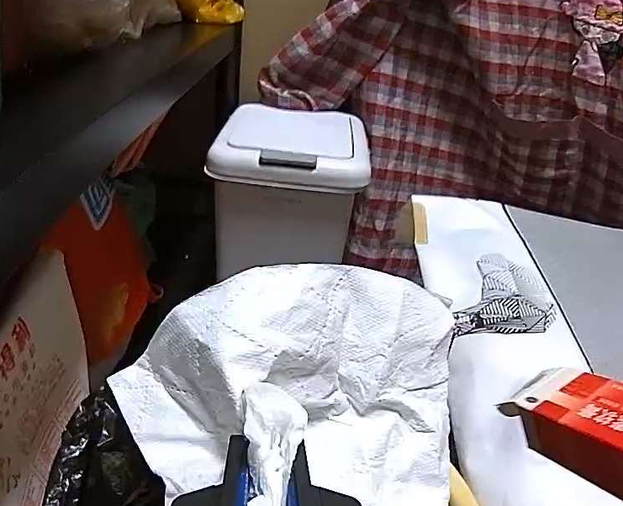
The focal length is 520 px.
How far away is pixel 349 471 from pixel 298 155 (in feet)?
1.625

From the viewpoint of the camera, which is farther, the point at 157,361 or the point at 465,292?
the point at 465,292

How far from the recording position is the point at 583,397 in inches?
7.04

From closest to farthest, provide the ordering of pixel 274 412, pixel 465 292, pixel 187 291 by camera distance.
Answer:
pixel 274 412 → pixel 465 292 → pixel 187 291

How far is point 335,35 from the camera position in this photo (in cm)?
69.5

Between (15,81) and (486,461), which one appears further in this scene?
(15,81)

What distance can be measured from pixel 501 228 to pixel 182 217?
0.523m

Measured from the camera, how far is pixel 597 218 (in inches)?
29.64

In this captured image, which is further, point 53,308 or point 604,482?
point 53,308

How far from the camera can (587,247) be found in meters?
0.579

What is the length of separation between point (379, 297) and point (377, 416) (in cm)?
3.4

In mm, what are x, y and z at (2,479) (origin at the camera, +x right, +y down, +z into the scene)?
(-205, 146, 274)

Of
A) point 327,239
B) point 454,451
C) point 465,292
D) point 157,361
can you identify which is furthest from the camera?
point 327,239

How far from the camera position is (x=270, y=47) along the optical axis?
2.455 ft

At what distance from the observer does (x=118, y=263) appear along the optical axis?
52.2cm

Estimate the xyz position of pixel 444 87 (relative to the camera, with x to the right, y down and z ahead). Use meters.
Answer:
(0.208, -0.261, 0.765)

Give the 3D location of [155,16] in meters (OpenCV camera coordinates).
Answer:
(-0.201, -0.327, 0.629)

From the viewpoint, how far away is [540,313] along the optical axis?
1.434ft

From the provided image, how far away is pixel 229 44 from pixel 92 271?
15.33 inches

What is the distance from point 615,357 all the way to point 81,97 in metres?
0.490

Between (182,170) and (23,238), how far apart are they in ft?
2.002

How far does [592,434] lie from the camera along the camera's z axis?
156 mm

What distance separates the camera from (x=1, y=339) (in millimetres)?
294
